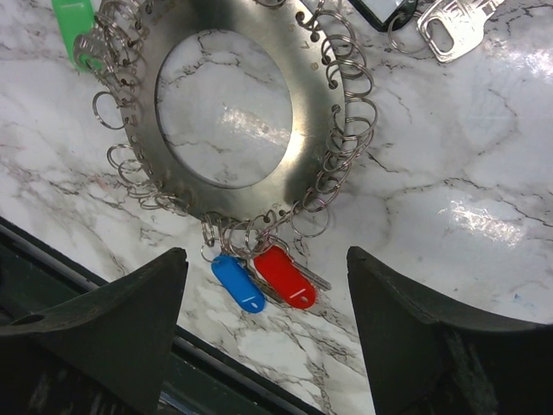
Which has the lower depth value, the silver key seen at (463, 17) or the red key seen at (273, 264)?
[a] the silver key
[b] the red key
Answer: [a]
How far do you reckon the red key seen at (273, 264) is from the silver key seen at (463, 17)?
[a] 15.6 centimetres
[b] 34.0 centimetres
[c] 23.0 centimetres
Answer: [a]
What is the maximum extent of the blue key seen at (227, 270)?
[a] 9.8 centimetres
[b] 4.8 centimetres
Answer: [b]
wondering how long the red key seen at (273, 264) is
[a] 2.0 centimetres
[b] 4.5 centimetres
Answer: [b]
